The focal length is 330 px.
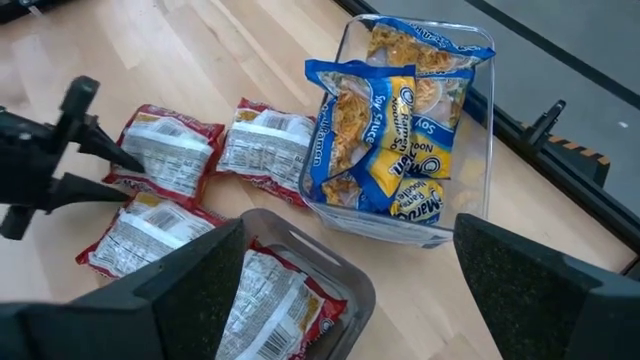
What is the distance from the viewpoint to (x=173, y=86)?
18.58 inches

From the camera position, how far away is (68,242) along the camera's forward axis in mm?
375

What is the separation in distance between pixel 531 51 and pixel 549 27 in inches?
8.25

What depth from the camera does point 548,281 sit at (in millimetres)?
67

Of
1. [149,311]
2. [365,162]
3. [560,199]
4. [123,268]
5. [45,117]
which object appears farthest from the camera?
[45,117]

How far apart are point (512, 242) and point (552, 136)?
1.587 meters

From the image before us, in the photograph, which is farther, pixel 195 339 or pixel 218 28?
pixel 218 28

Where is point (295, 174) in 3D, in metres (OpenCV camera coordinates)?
(-0.027, -0.006, 0.365)

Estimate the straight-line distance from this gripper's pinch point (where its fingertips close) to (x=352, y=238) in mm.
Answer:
252

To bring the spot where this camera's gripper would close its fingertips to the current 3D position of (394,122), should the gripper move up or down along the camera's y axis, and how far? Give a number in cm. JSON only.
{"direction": "up", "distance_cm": 6.8}

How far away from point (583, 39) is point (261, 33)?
181.2 cm

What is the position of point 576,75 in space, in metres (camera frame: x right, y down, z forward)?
(1.189, -0.481, 1.485)

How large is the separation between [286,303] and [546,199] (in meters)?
0.302

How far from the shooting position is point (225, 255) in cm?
8.9

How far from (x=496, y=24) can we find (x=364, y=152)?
5.959ft

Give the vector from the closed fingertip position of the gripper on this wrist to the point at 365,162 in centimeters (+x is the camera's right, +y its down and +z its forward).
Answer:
(3.1, -3.4, 18.2)

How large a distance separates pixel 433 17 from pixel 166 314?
1998 mm

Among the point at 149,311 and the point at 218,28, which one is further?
the point at 218,28

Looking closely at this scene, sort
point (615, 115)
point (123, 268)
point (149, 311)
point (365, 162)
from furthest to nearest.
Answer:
point (615, 115)
point (123, 268)
point (365, 162)
point (149, 311)

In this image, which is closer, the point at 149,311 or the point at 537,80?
the point at 149,311

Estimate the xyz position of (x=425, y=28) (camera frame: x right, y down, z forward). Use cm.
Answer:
(11.3, -16.0, 34.2)

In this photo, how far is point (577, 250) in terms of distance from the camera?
1.085 feet

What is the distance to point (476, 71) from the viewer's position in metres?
0.319

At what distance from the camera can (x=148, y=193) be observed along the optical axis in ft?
1.208

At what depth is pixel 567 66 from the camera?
1509 mm

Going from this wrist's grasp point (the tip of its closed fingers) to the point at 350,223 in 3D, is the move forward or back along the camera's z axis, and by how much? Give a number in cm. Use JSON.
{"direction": "forward", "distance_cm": 18.5}

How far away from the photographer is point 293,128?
0.375m
